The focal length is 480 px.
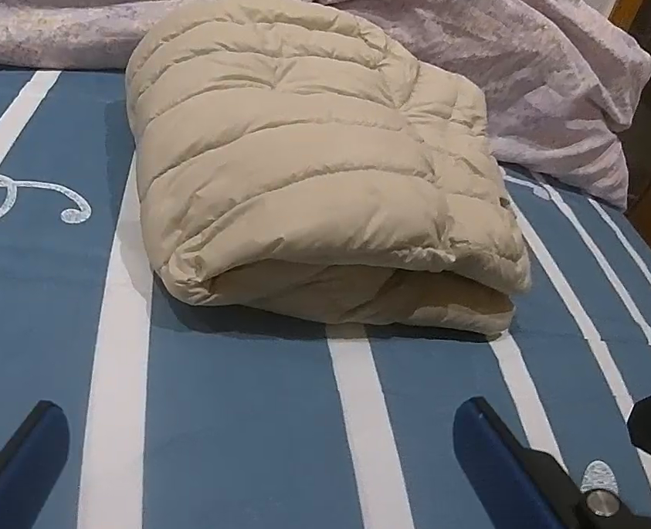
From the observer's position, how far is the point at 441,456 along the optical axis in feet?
0.818

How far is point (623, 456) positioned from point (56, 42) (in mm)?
643

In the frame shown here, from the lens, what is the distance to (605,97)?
1.955 feet

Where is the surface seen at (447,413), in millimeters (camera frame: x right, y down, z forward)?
(76, 89, 273)

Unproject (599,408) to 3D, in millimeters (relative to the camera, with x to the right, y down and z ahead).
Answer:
(226, 113, 328)

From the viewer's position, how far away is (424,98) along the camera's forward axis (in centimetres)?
38.9

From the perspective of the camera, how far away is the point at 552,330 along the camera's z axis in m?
0.377

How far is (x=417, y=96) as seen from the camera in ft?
1.278

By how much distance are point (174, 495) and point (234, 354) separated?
0.087 m

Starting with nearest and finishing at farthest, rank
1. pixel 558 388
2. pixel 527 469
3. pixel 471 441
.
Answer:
1. pixel 527 469
2. pixel 471 441
3. pixel 558 388

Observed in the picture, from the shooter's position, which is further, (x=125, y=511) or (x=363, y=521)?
(x=363, y=521)

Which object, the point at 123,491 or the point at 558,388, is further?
the point at 558,388

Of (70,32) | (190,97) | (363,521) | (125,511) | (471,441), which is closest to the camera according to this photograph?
(471,441)

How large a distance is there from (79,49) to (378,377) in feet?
1.404

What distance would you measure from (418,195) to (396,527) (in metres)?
0.179

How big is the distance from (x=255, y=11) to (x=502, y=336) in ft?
1.058

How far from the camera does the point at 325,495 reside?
8.29 inches

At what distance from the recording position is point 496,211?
31.1cm

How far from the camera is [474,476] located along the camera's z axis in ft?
0.337

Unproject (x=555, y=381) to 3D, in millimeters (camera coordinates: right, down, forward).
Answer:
(181, 88, 331)

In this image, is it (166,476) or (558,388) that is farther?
(558,388)

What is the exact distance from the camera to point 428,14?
505mm

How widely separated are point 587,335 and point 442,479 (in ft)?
0.793
